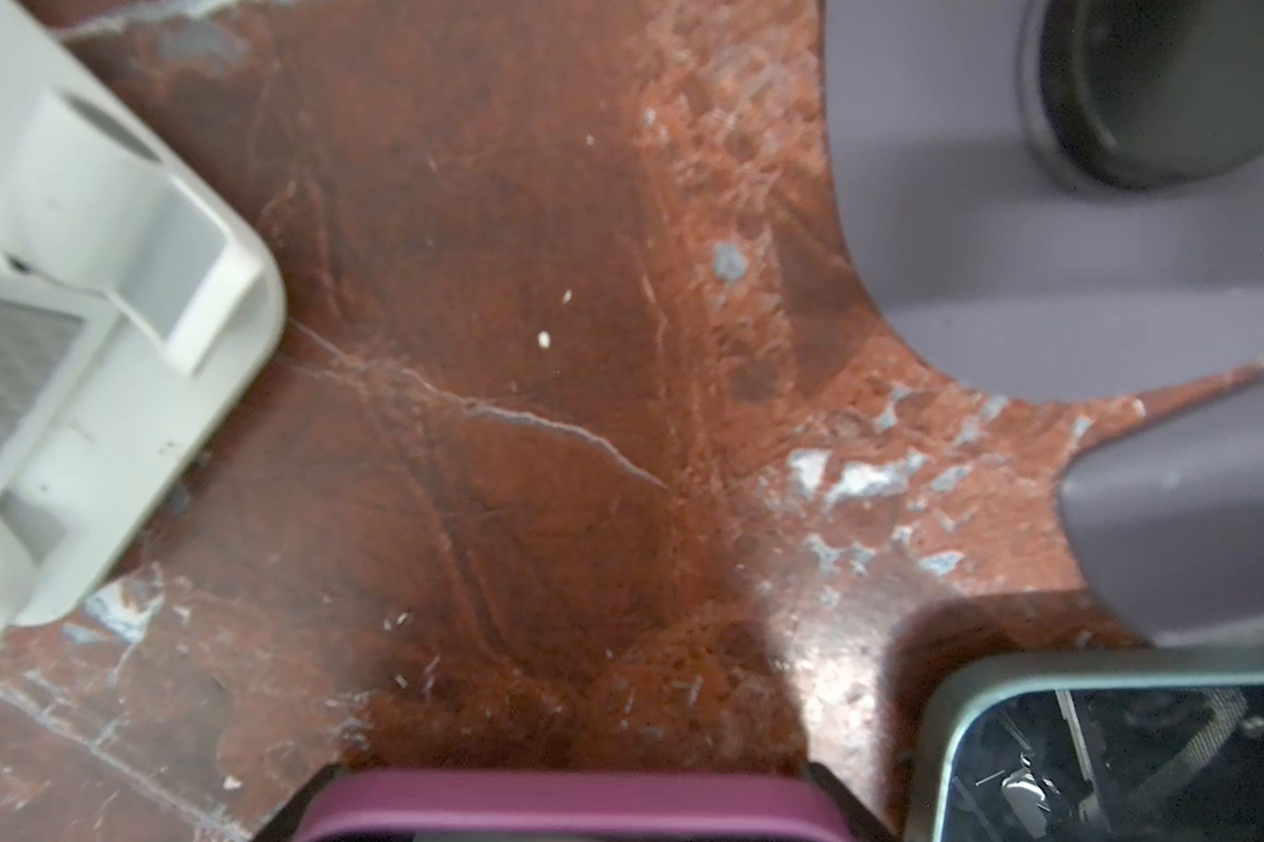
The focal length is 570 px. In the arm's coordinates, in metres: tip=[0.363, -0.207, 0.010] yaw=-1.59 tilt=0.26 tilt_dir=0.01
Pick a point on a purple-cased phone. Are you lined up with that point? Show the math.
Purple-cased phone: pixel (394, 802)
Going straight down, the gripper lands at: (570, 792)
Offset right in the picture ≈ -0.022 m
Offset up in the picture ≈ 0.015 m
Picture right, in the arm's axes = (cos(yaw), sin(yaw)) = (cos(-1.59), sin(-1.59)) = (-0.019, -1.000)
Picture up, in the arm's axes = (-sin(yaw), cos(yaw)) = (1.000, -0.019)
Move = offset right × picture right + offset up × picture up = -0.022 × (-0.019, -1.000) + 0.015 × (1.000, -0.019) = (0.015, 0.022) m
New position = tip + move = (0.363, -0.207) + (0.015, 0.022) = (0.378, -0.185) m
Length of the move = √(0.015² + 0.022²) = 0.027 m
Lined up (within 0.02 m)? 0.027 ≥ 0.02, so no
